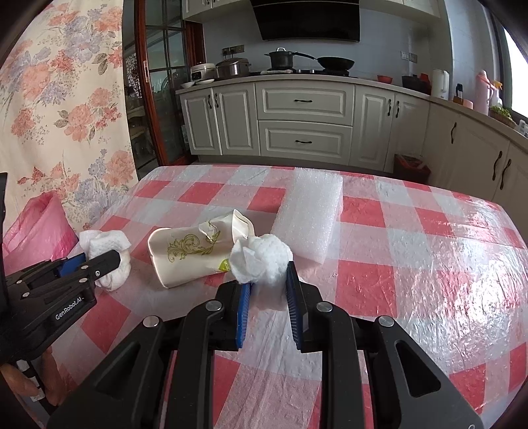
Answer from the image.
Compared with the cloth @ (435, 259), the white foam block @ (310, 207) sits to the left in the photo.
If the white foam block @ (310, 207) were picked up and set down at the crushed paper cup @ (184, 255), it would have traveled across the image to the left.
